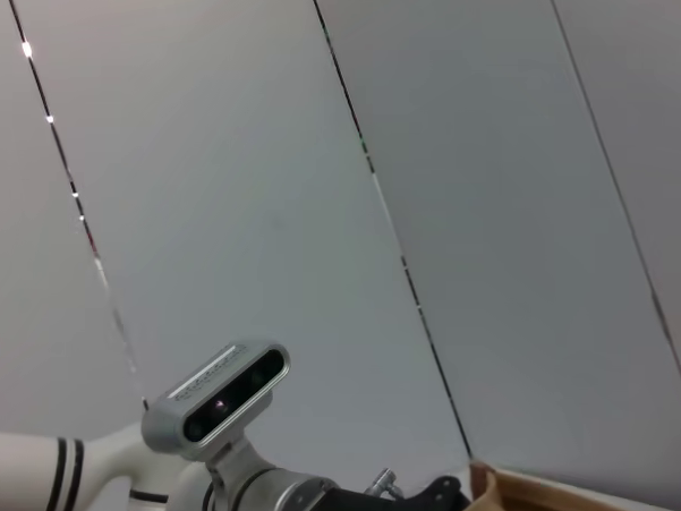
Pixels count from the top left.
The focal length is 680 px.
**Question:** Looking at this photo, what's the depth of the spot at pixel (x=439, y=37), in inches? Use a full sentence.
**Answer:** The camera is separated from the spot at pixel (x=439, y=37) by 32.1 in.

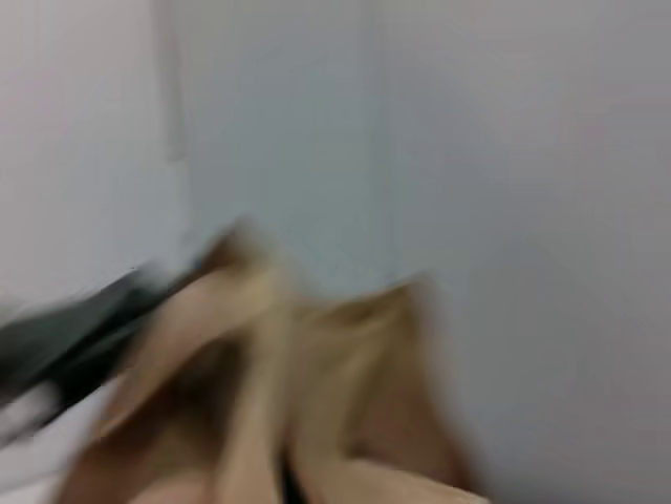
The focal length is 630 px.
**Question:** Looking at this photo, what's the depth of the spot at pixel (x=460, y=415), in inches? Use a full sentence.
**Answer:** The camera is separated from the spot at pixel (x=460, y=415) by 25.6 in.

